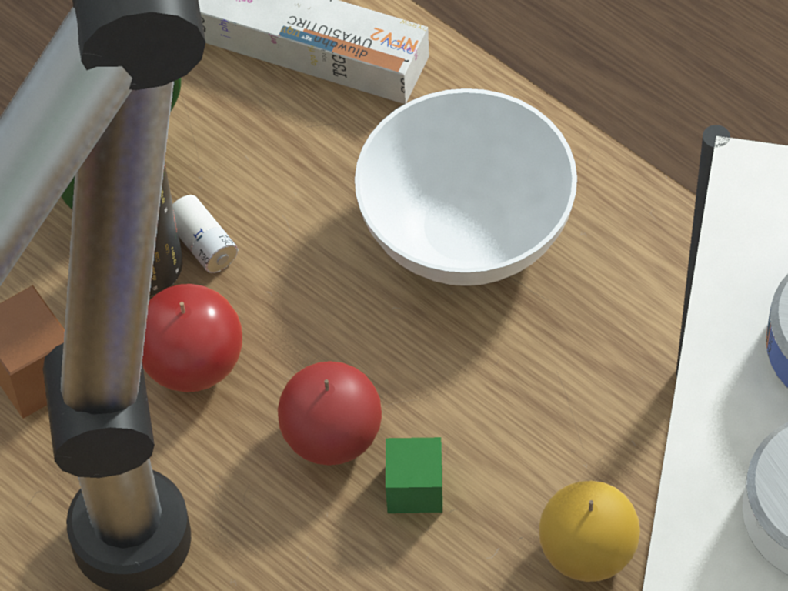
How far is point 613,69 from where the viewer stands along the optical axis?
3013 mm

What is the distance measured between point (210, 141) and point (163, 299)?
178 mm

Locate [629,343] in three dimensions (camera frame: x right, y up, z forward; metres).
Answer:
(0.155, -0.032, 1.774)

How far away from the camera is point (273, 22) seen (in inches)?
73.96

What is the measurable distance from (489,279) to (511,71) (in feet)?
0.667

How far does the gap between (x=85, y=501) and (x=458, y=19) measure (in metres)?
1.506

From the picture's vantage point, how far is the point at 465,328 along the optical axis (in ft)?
5.851

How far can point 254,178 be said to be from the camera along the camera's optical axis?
185.2cm

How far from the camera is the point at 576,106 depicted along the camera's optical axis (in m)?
2.988

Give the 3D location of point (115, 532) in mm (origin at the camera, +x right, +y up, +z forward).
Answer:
(-171, -145, 1650)

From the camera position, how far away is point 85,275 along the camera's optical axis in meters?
1.416

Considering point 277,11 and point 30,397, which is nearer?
point 30,397

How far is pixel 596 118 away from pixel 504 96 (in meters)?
1.182

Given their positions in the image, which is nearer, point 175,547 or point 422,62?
point 175,547

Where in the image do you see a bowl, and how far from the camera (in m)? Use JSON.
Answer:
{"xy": [465, 185], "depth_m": 1.838}

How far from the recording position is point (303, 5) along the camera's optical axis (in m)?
1.886

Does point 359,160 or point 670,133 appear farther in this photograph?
point 670,133

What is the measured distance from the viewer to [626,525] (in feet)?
5.407
